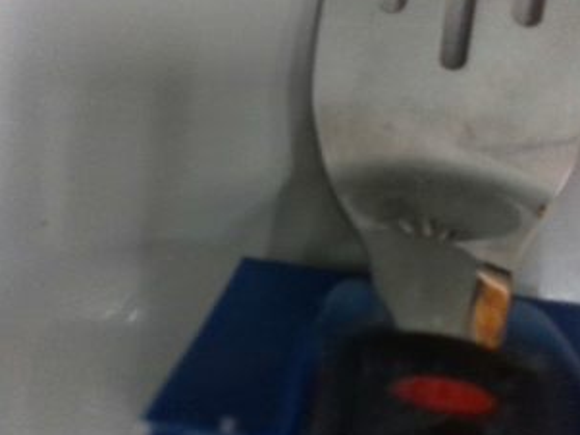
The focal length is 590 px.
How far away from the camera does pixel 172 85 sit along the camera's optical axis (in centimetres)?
9.7

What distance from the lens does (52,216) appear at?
0.098 m

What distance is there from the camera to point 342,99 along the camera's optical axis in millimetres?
91

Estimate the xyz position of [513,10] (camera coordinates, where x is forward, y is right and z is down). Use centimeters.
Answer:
(9.1, 3.5, -3.2)

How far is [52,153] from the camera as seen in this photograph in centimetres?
9.8

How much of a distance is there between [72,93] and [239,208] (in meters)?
0.034

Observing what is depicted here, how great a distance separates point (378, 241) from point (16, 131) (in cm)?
6.2

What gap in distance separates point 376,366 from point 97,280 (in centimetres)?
5.5

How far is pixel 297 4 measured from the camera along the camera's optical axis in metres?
0.096

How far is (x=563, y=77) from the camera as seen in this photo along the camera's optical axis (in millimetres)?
88

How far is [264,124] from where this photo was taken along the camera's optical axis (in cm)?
9.5

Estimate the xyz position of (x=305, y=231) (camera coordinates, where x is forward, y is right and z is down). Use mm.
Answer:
(94, 2, 2)

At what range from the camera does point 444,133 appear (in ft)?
0.289

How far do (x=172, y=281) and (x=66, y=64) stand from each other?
0.132 feet

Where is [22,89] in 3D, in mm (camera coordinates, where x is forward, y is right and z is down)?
(99, -44, -21)

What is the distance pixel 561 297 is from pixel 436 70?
0.040 metres

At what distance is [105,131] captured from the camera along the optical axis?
0.320 feet

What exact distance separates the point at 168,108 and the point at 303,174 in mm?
25
